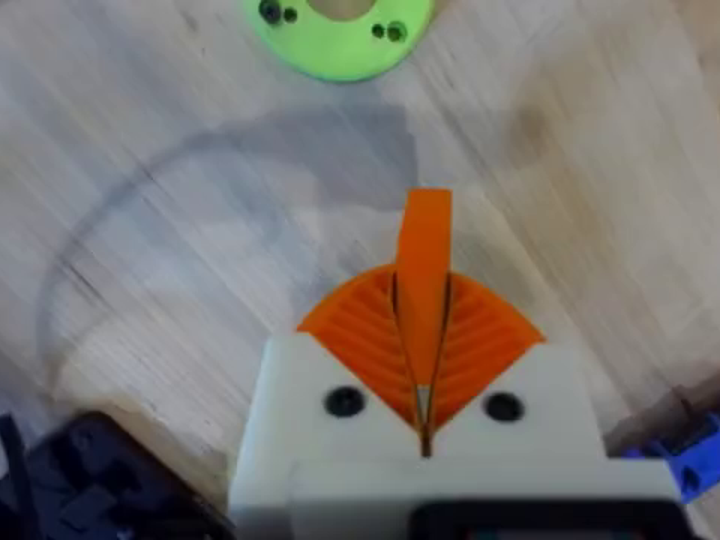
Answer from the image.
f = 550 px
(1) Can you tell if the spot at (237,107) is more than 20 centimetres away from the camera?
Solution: Yes
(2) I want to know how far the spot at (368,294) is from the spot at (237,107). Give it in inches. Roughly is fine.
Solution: 6 inches
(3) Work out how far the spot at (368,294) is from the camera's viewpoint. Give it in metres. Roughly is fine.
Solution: 0.18 metres
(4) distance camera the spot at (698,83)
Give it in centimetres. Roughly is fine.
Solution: 29 centimetres
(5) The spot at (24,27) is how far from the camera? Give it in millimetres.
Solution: 259 millimetres
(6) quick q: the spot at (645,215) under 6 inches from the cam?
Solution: No
